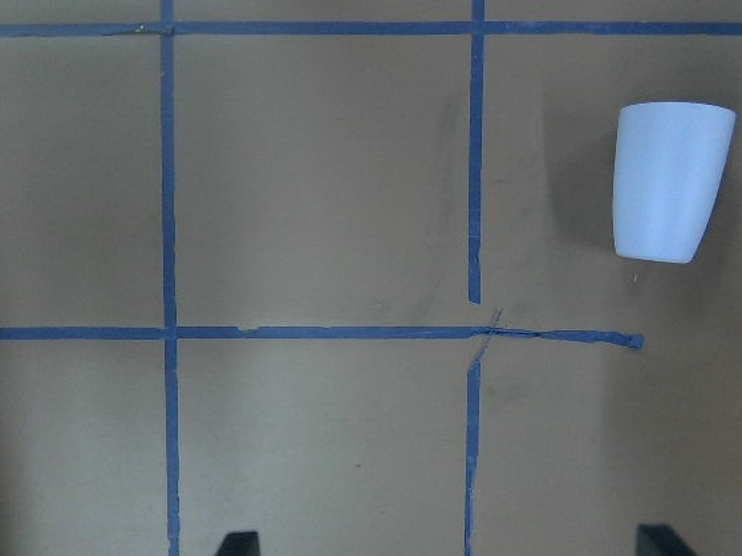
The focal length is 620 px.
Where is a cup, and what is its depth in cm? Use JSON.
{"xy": [670, 142], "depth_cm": 42.8}
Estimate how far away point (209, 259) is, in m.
0.496
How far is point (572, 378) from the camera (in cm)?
50.6
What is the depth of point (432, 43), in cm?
48.4
